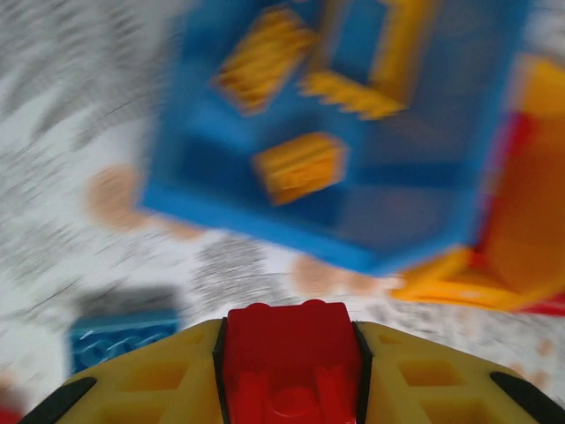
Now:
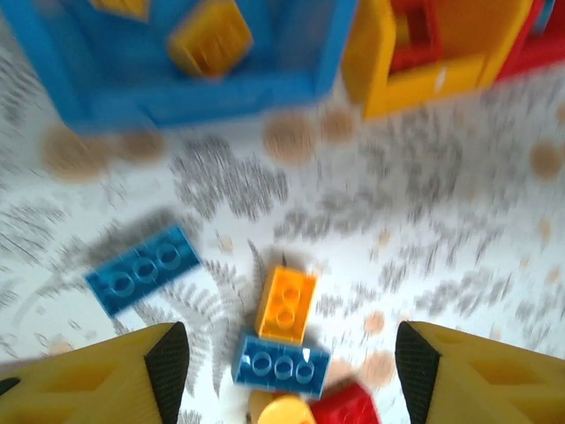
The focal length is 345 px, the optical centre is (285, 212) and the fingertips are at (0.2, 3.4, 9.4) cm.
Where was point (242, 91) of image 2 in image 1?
[307, 240]
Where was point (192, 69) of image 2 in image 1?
[266, 185]
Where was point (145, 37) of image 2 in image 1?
[236, 125]
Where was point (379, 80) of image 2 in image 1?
[428, 279]
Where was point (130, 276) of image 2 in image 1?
[115, 345]
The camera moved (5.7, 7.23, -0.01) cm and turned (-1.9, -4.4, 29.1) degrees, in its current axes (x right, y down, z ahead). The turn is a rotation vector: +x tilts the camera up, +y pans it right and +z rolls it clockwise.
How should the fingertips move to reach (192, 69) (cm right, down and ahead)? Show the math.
Same point in image 1: (266, 185)
Lens distortion: small
With the camera's turn undone = (266, 185) rotated by (1.9, 4.4, -29.1) degrees = (278, 180)
Parallax in y = 180 - 69 = 111 px
Pixels from centre = 180 - 212 = -32 px
Depth = (focal length * move down - pixels from centre * move ahead) / parallax = (345 * 7.23 - (-32) * (-0.01)) / 111 = (2494.35 - 0.32) / 111 = 2494.03 / 111 = 22.5 cm
Right of the camera = (x - centre x) * depth / focal length = (192 - 285) * 22.5 / 345 = -6.1 cm
Down from the camera = (y - centre y) * depth / focal length = (69 - 212) * 22.5 / 345 = -9.3 cm
Offset = (right, down, depth) - fingertips = (-6.1, -9.3, 22.5) - (0.2, 3.4, 9.4) = (-6.3, -12.7, 13.1) cm
Would the fingertips close on that exact spot? no
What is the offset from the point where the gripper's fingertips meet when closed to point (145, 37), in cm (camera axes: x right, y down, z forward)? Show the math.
Same point in image 1: (236, 125)
Lens distortion: small
With the camera's turn undone = (236, 125) rotated by (1.9, 4.4, -29.1) degrees = (223, 143)
Parallax in y = 143 - 37 = 106 px
Pixels from centre = 143 - 212 = -69 px
Depth = (focal length * move down - pixels from centre * move ahead) / parallax = (345 * 7.23 - (-69) * (-0.01)) / 106 = (2494.35 - 0.69) / 106 = 2493.66 / 106 = 23.5 cm
Right of the camera ~ -9.7 cm
Down from the camera ~ -12.1 cm
Offset = (right, down, depth) - fingertips = (-9.7, -12.1, 23.5) - (0.2, 3.4, 9.4) = (-9.9, -15.5, 14.1) cm
Would the fingertips close on that exact spot? no
